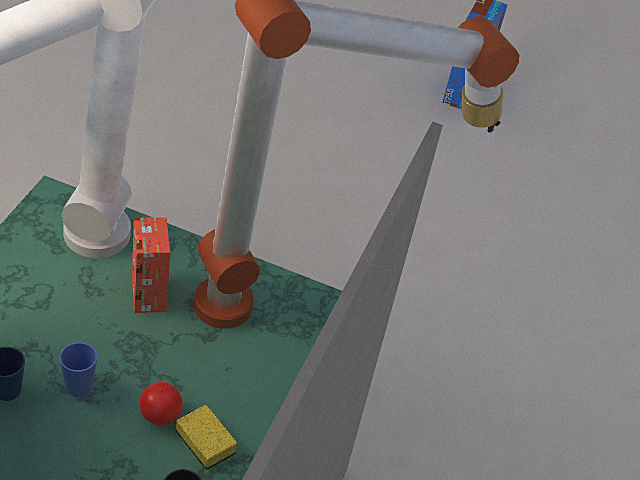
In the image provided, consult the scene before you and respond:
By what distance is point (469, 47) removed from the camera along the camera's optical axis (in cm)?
207.0

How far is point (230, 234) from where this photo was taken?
216.3 centimetres

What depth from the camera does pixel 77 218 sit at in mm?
2344

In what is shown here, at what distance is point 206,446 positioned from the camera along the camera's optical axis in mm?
2078

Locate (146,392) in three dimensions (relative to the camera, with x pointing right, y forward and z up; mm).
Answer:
(-317, 2107, -279)

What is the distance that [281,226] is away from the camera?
11.263 ft

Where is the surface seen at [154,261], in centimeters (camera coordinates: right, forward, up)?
(-31.8, 221.6, -4.1)

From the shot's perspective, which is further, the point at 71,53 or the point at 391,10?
the point at 391,10

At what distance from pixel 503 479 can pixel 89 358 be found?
1237mm

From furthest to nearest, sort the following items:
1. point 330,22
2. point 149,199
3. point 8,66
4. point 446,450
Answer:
1. point 8,66
2. point 149,199
3. point 446,450
4. point 330,22

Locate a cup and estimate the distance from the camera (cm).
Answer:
[78,367], 216.9 cm

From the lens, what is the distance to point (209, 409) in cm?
213.5

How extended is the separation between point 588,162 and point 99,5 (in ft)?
7.464

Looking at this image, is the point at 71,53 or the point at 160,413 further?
the point at 71,53

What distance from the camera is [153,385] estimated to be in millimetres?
2117

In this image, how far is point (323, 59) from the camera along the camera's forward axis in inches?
159.04

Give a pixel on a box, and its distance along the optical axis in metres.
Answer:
[150,264], 2.220 metres

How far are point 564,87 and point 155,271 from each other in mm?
2312

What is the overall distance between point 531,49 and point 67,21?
2615 millimetres
